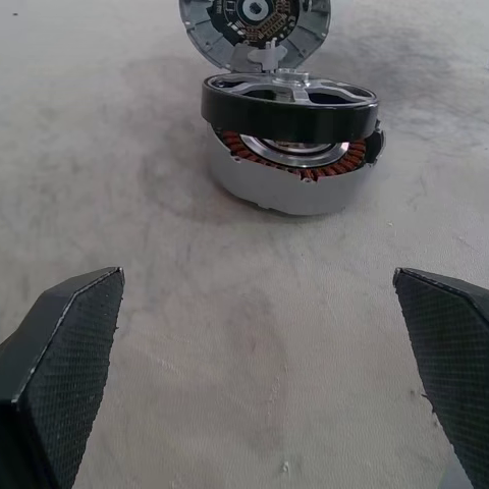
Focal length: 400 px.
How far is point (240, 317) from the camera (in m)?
0.160
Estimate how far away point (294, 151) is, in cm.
18.8
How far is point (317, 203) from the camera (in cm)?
18.7
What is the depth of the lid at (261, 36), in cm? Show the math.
Real size ≈ 7.9 cm
Edges: (188, 36), (326, 36)
Size in the image = 326 - 188 = 138 px
Depth = focal length * real size / size in the image = 400 * 7.9 / 138 = 22.9 cm
